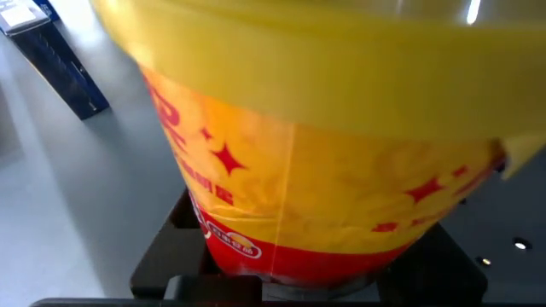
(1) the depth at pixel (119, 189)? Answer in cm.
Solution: around 27.7 centimeters
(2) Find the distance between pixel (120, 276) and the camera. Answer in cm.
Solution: around 23.0 centimeters
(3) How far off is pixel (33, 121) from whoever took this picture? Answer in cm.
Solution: around 33.4 centimeters
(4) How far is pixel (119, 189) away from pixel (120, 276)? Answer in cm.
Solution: around 8.6 centimeters
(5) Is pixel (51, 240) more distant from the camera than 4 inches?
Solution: yes
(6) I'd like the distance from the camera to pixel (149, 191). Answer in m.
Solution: around 0.270 meters
